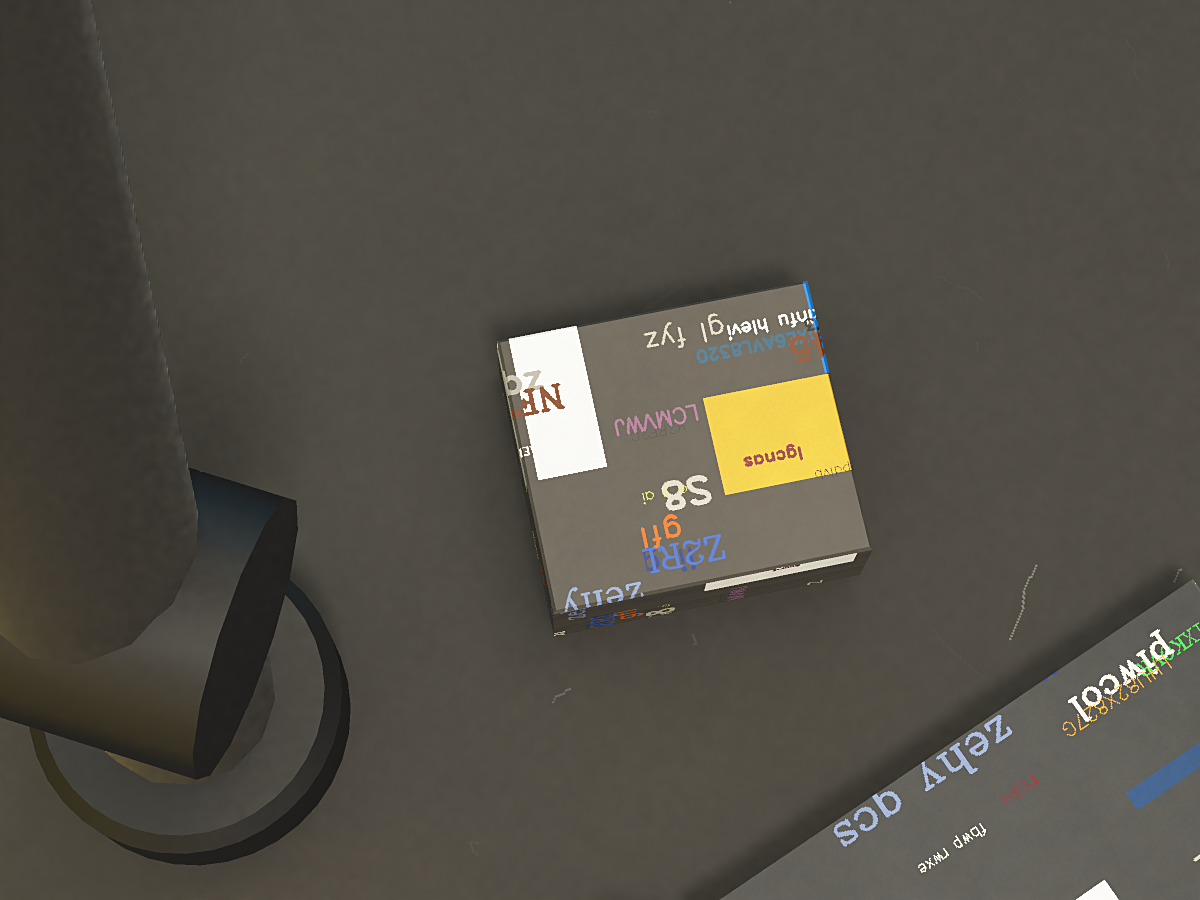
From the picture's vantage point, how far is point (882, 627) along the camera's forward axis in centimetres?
66.1

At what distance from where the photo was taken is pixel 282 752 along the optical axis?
614mm

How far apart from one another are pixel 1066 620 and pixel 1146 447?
0.054 meters

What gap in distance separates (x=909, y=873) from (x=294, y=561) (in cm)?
18.1

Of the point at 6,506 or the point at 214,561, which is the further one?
the point at 214,561

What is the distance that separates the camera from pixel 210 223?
68.8 cm

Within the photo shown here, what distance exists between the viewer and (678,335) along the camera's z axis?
64.9 cm

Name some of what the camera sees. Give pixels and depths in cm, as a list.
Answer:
- box (682,458): 64.0 cm

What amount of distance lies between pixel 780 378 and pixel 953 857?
13.0cm

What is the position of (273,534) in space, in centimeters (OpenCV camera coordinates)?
(-6.5, 1.7, 49.4)

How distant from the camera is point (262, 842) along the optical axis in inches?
24.78

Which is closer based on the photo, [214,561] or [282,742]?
[214,561]

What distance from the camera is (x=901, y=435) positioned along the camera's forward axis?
67.5 centimetres

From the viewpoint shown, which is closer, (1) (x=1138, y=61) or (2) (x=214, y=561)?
(2) (x=214, y=561)

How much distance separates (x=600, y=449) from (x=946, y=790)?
0.123 meters

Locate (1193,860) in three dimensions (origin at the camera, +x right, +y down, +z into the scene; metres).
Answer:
(0.149, 0.103, 0.625)

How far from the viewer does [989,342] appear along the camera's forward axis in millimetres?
682

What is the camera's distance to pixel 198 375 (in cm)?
67.6
